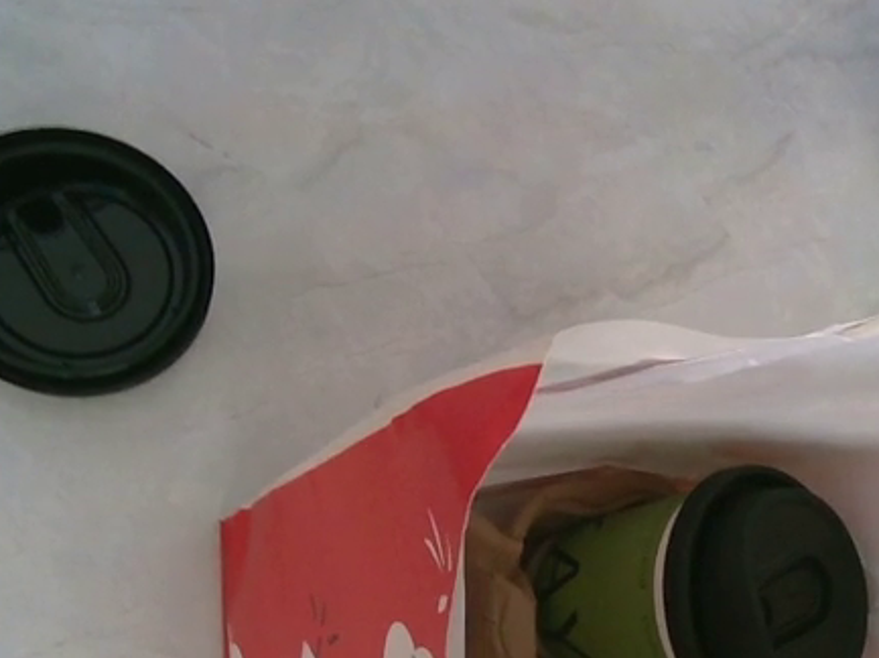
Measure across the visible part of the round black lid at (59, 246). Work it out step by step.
Actual span ≈ 8.9 cm
Opposite edges: (59, 128), (59, 395)
Span in pixels = 395 - 128 = 267 px
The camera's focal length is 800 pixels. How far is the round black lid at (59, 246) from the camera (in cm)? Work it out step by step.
Depth = focal length × actual span / span in pixels = 800 × 8.9 / 267 = 26.7 cm
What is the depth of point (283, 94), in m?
0.347
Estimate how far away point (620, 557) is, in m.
0.277
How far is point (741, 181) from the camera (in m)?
0.473
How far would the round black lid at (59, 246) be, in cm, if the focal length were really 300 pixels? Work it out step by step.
Depth = focal length × actual span / span in pixels = 300 × 8.9 / 267 = 10.0 cm
